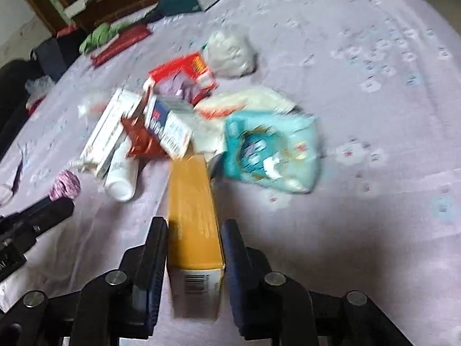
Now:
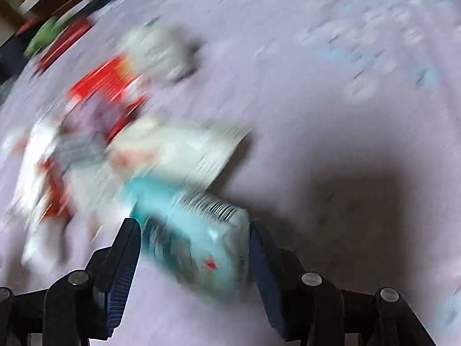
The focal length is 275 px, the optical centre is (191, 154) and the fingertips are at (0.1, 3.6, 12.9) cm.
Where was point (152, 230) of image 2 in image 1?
[248, 146]
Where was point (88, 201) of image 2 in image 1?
[184, 134]
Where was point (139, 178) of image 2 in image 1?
[238, 113]
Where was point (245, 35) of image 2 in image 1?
[293, 50]
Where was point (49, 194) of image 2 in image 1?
[134, 139]
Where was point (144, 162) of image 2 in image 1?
[232, 112]
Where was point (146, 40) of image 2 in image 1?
[228, 40]
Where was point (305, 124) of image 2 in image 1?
[334, 102]
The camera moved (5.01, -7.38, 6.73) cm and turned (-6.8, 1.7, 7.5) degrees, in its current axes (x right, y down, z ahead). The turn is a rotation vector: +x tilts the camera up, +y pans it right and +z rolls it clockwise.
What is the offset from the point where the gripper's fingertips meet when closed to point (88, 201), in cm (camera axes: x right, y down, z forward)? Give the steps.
Match in image 1: (184, 134)
Lens distortion: small
With the camera's turn undone = (184, 134) rotated by (6.8, -1.7, -7.5) degrees = (171, 102)
Shift in y = 102 − 201 = -99 px
Pixels from centre = 102 − 154 = -52 px
Depth = (focal length × move down − pixels from centre × move ahead) / shift = (275 × (-7.38) − (-52) × 6.73) / (-99) = (-2029.5 − (-349.96)) / (-99) = -1679.54 / (-99) = 17.0 cm
Right of the camera ≈ -6.8 cm
Down from the camera ≈ 3.1 cm
From the fingertips = (right, down, depth) − fingertips = (-6.8, 3.1, 17.0) − (0.1, 3.6, 12.9) = (-6.9, -0.5, 4.1) cm
Between the fingers? no
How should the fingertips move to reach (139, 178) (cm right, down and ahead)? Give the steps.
Match in image 1: (238, 113)
Lens distortion: small
With the camera's turn undone = (238, 113) rotated by (6.8, -1.7, -7.5) degrees = (223, 74)
Shift in y = 74 − 178 = -104 px
Pixels from centre = 74 − 154 = -80 px
Depth = (focal length × move down − pixels from centre × move ahead) / shift = (275 × (-7.38) − (-80) × 6.73) / (-104) = (-2029.5 − (-538.4)) / (-104) = -1491.1 / (-104) = 14.3 cm
Right of the camera = (x − centre x) × depth / focal length = (139 − 191) × 14.3 / 275 = -2.7 cm
Down from the camera = (y − centre y) × depth / focal length = (178 − 154) × 14.3 / 275 = 1.2 cm
From the fingertips = (right, down, depth) − fingertips = (-2.7, 1.2, 14.3) − (0.1, 3.6, 12.9) = (-2.8, -2.4, 1.4) cm
Between the fingers? no
